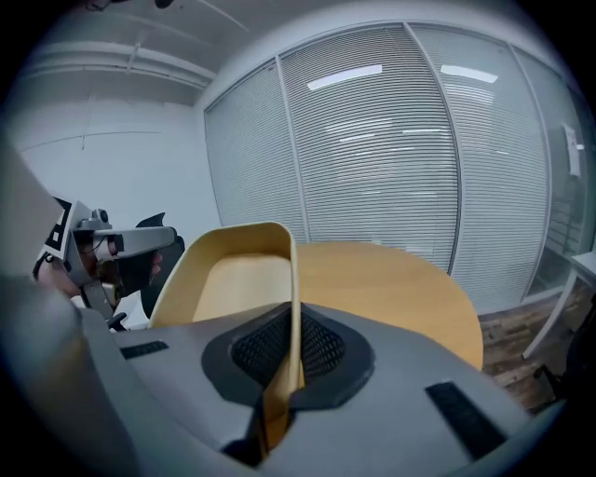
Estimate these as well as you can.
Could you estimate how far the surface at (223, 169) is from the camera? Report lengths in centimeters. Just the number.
129.7
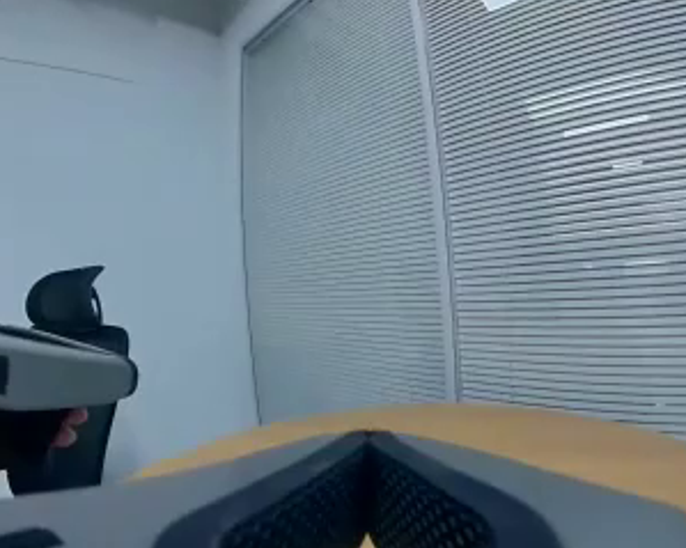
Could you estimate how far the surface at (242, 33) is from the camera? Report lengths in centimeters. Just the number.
171.3
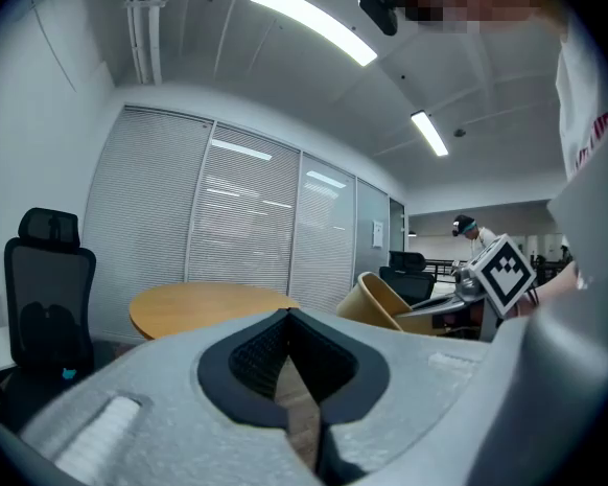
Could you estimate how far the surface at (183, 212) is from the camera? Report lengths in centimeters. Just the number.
118.9
